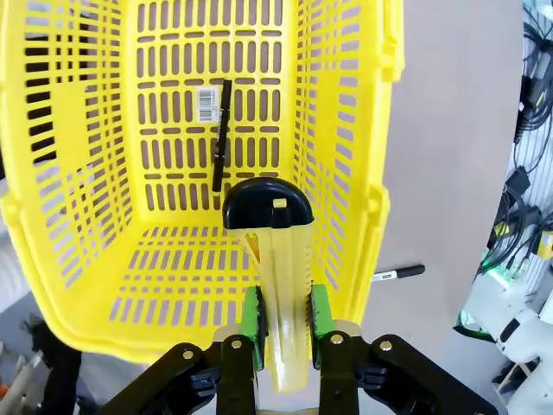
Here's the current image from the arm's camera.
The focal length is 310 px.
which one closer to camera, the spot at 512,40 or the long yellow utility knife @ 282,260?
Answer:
long yellow utility knife @ 282,260
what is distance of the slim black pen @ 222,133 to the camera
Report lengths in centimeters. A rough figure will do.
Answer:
33
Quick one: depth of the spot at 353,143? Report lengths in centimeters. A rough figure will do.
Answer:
20
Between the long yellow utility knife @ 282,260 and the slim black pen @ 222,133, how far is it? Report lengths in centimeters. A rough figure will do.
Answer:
24
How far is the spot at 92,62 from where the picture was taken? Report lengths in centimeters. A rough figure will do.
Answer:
23
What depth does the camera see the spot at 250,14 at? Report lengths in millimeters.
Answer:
284
